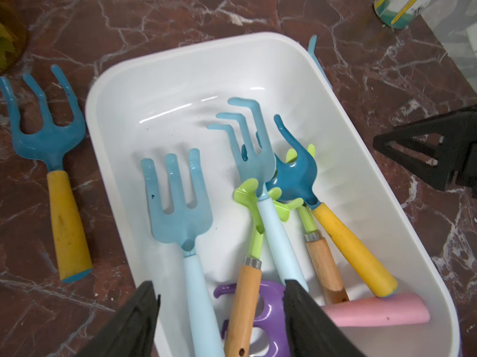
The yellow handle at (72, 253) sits 7.2 inches from the camera.
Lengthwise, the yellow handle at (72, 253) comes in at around 4.0 inches.
